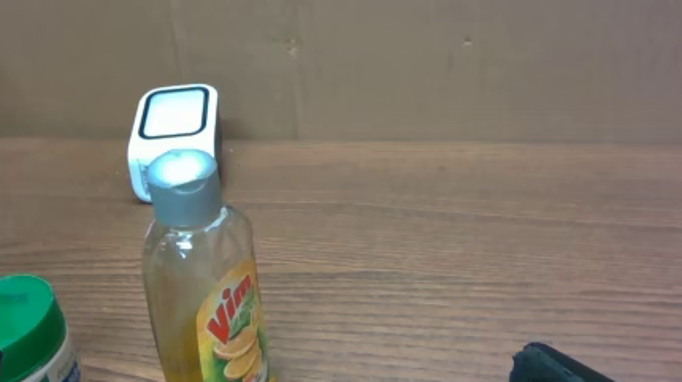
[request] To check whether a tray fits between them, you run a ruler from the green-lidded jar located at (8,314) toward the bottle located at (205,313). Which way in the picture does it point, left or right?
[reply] Right
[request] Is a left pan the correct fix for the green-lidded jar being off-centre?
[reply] Yes
